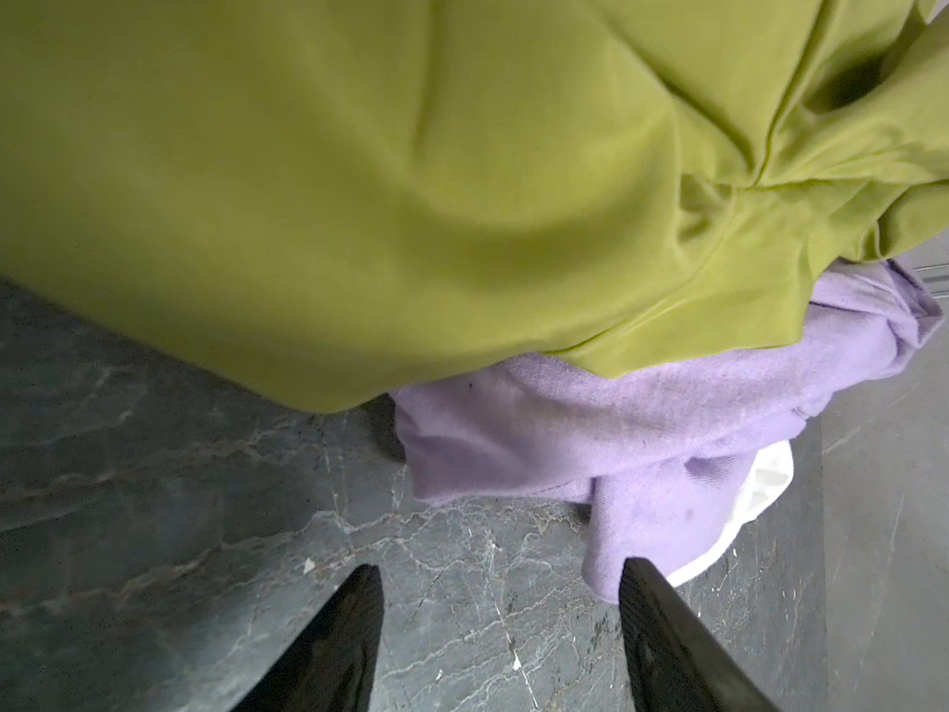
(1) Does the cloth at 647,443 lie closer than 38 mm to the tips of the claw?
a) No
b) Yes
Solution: a) No
